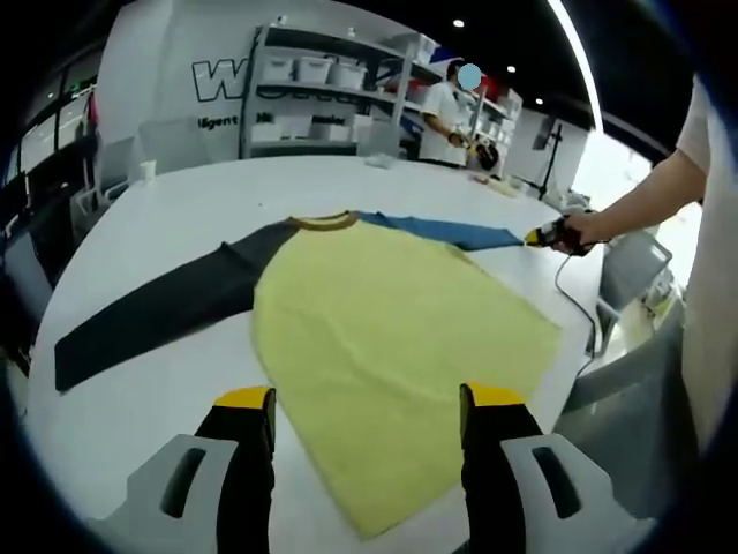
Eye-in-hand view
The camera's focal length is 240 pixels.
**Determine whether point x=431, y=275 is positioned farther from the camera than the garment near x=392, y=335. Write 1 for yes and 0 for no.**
1

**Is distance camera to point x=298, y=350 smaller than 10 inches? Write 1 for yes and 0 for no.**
1

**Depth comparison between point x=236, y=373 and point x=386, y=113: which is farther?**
point x=386, y=113

